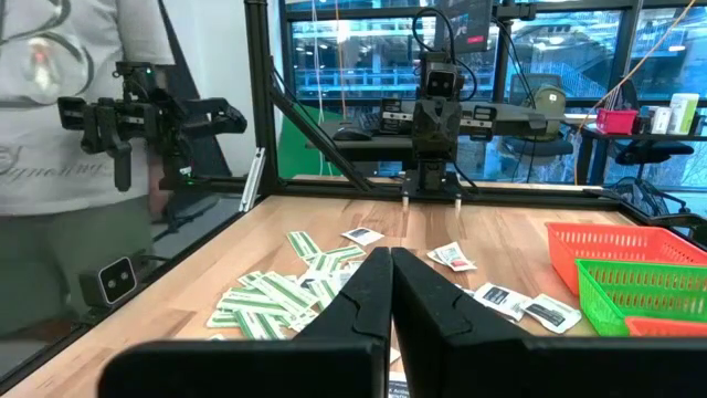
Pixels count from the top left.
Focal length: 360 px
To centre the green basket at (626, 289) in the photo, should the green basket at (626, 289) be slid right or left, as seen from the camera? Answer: left
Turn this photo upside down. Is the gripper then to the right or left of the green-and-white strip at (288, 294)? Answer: left
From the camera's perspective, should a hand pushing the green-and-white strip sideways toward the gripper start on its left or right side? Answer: left
